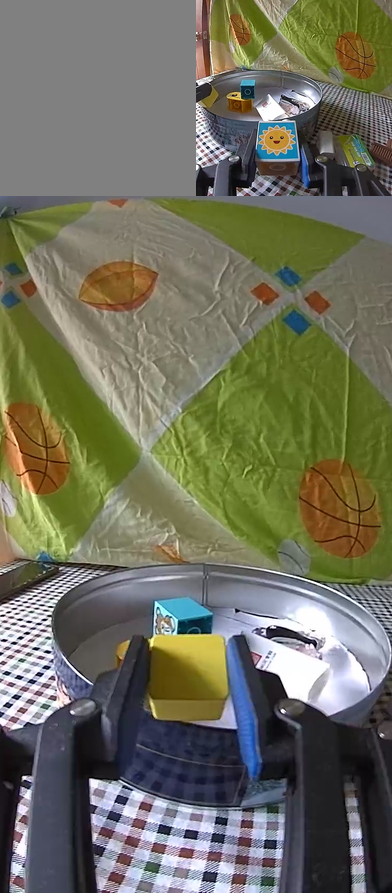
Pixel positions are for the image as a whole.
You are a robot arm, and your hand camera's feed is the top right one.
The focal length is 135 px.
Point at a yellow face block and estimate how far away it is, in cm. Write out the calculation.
Pixel: (239, 102)
Endpoints: (239, 92), (239, 112)
Size in the image = 112 − 92 = 20 px
Physical size ≈ 4.7 cm
Depth = focal length × physical size ÷ size in the image = 135 × 4.7 ÷ 20 = 31.7 cm
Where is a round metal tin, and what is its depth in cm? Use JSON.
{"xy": [231, 131], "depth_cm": 17.6}
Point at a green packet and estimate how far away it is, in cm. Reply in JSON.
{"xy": [355, 151], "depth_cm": 16.4}
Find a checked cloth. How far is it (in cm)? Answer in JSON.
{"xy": [373, 105], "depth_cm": 34.1}
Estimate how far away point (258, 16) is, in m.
0.511
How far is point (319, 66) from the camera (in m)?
0.487
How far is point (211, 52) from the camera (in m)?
0.671
